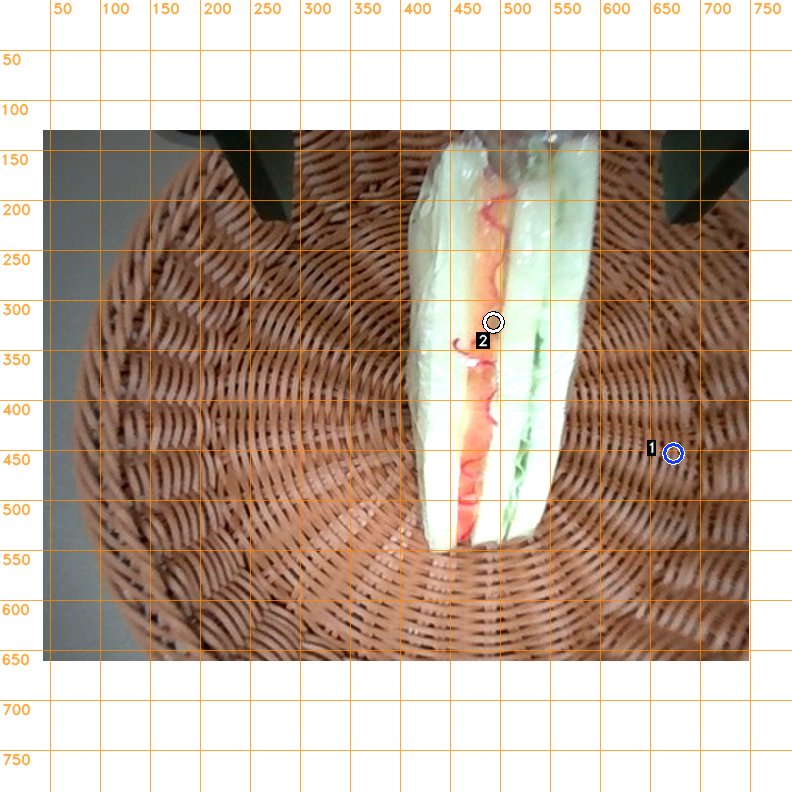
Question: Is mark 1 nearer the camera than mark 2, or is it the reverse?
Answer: mark 2

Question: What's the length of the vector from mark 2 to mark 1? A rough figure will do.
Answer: 5 in

